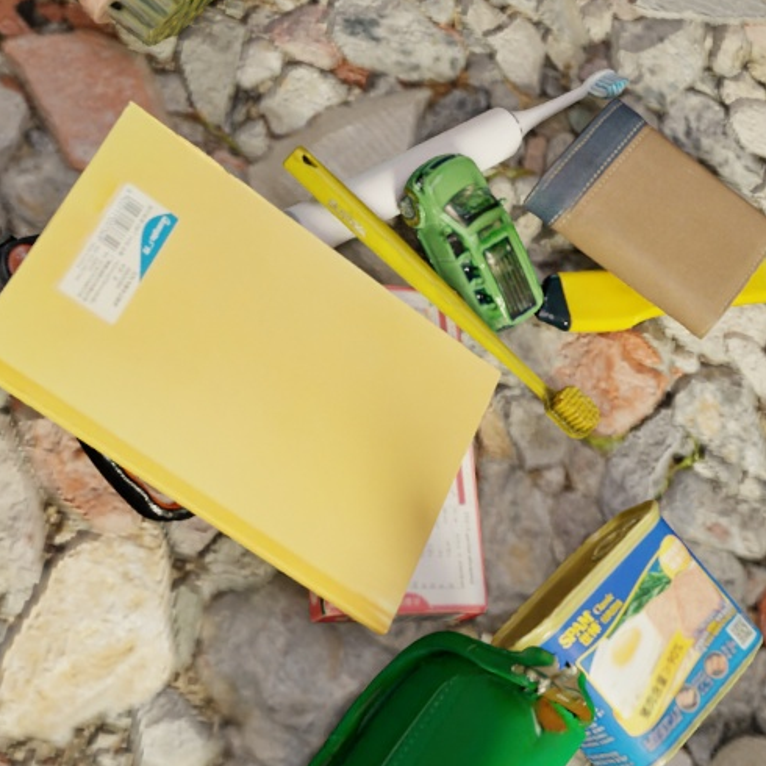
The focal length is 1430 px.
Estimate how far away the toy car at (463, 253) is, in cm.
68.9
